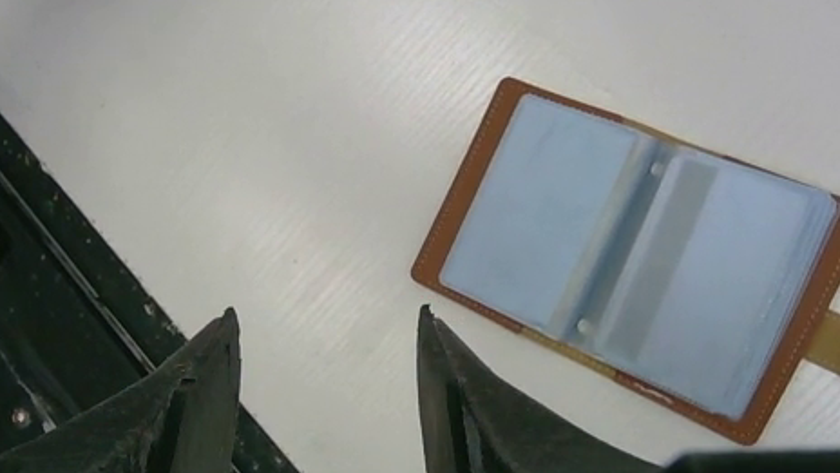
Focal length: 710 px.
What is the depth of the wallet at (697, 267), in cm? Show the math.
Real size ~ 10.2 cm
Opposite edges: (639, 391), (746, 163)
Size in pixels = sqrt((746 - 639)**2 + (391 - 163)**2) = 252 px
Depth = focal length * real size / size in pixels = 710 * 10.2 / 252 = 28.7 cm
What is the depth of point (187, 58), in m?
0.400
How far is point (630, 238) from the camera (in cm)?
29.5
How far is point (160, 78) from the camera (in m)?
0.406
